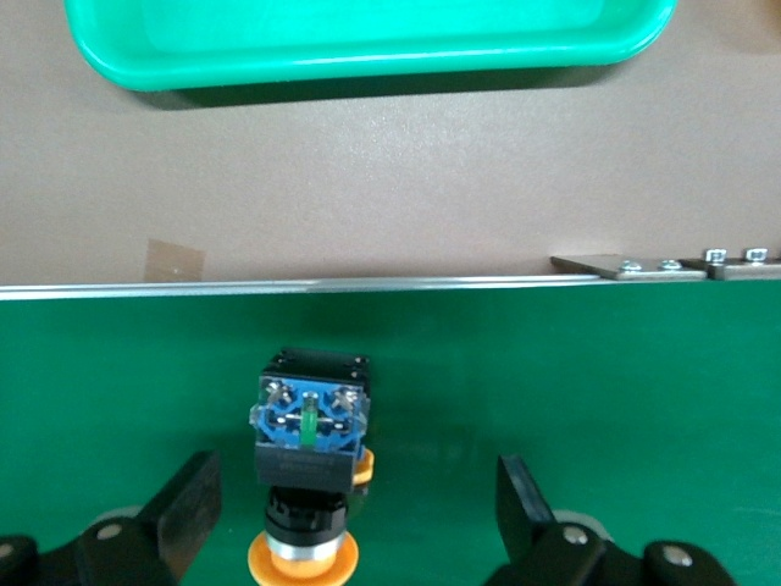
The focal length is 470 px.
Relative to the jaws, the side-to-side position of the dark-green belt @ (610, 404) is 9.2 cm to the right.
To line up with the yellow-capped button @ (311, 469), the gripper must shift left.
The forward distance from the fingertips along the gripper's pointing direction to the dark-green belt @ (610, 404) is 1.2 cm.
